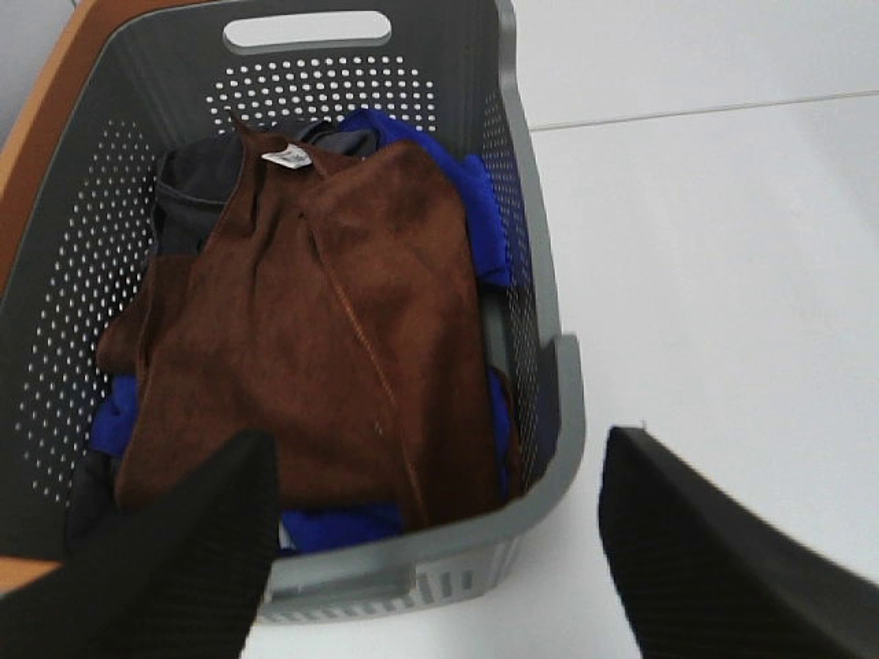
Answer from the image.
In the camera view, which horizontal direction from the gripper is the towel at [330, 315] in?
1) right
2) left
Answer: 2
To withdraw sideways from the grey basket at [543, 275], should the gripper move to the left or to the right?
1) left
2) right
Answer: 1
